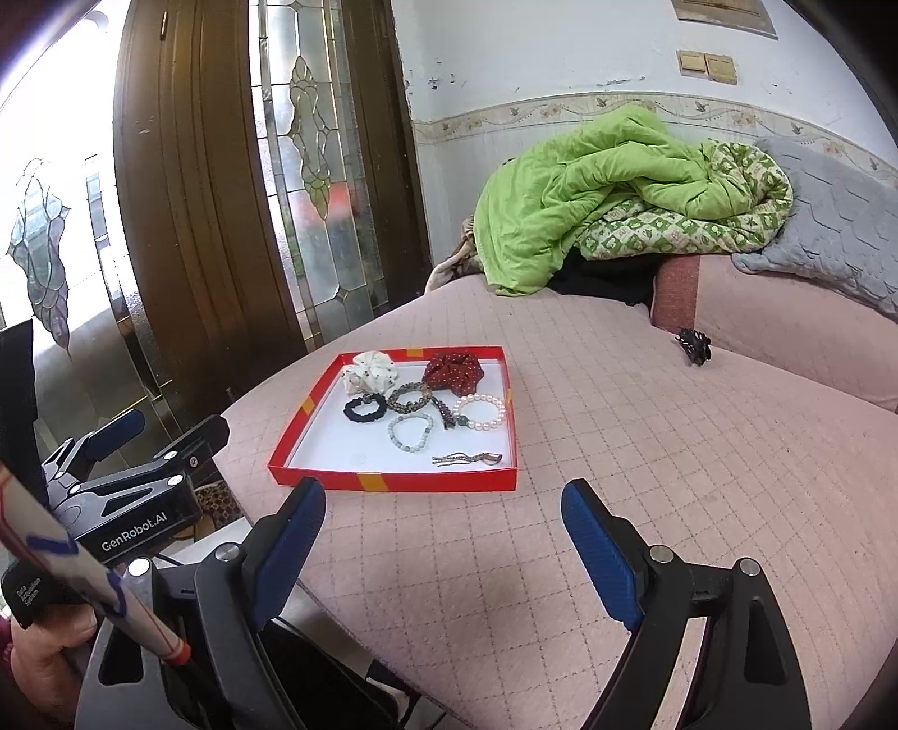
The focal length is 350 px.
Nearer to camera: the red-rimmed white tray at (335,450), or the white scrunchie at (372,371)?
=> the red-rimmed white tray
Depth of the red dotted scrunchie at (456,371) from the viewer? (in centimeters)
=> around 45.9 centimeters
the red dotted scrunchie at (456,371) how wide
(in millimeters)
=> around 77 millimeters
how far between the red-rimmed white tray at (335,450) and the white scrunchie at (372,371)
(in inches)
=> around 5.3 inches
